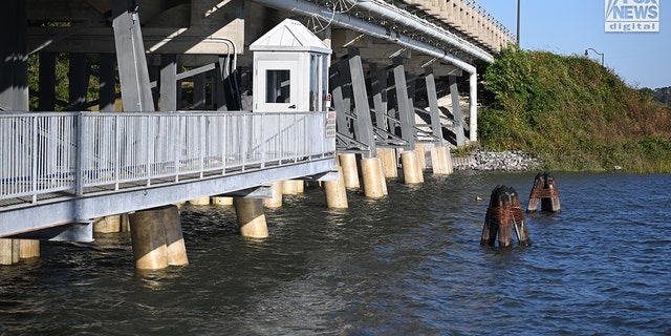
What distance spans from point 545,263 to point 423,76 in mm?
36304

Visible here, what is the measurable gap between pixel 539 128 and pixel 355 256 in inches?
1512

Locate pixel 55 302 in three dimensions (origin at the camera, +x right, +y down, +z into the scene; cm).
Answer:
(-404, 194, 1695)

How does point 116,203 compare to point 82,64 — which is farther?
point 82,64

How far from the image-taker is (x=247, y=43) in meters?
27.6

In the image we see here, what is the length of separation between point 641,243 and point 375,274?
892cm

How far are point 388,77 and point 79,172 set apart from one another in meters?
45.2

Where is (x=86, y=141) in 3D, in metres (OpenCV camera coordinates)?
(-3.03, -0.33, 14.30)

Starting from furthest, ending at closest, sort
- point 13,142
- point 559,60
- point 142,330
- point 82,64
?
point 559,60 → point 82,64 → point 142,330 → point 13,142

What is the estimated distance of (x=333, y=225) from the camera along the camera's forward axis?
2820 centimetres

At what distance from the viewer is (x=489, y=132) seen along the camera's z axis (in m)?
59.9

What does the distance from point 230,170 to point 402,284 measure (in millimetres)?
3580

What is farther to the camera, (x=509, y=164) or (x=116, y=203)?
(x=509, y=164)

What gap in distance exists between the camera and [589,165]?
179 ft

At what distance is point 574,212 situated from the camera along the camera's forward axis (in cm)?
3409

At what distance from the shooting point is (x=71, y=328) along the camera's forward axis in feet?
50.6

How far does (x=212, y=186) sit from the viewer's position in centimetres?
1797

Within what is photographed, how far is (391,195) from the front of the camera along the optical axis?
36.6 metres

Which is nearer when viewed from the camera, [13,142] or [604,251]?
[13,142]

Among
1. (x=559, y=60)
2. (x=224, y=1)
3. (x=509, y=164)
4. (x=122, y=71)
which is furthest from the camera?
(x=559, y=60)

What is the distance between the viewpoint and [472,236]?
27.2m

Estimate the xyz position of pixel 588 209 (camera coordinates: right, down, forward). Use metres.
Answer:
(7.59, 1.24, 35.22)

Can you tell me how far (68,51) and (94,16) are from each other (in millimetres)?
1649
